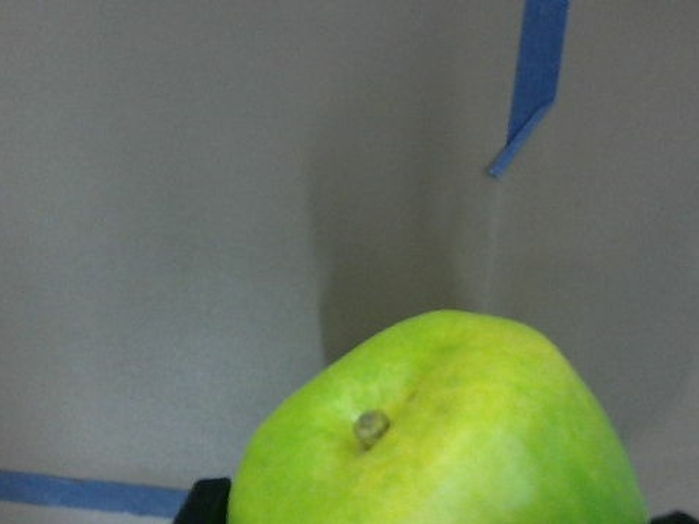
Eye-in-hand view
Judging by depth only, is the spot at (658, 517) nearer to the viewer than the spot at (53, 175)? (Y/N)
Y
What depth does the camera see the spot at (291, 9) at (mm)?
156
Compared with the spot at (565, 262), is the spot at (389, 430) farther from the camera? (Y/N)
N
How far is the spot at (305, 155) from me, looking through this camera (mm)?
164
Based on this photo, what's the distance between the spot at (53, 175) and the spot at (389, 430) (mm)?
108
the depth at the spot at (590, 272) (mm)?
163
How far is the spot at (565, 262) away from the spot at (291, 9) (mm)?
89
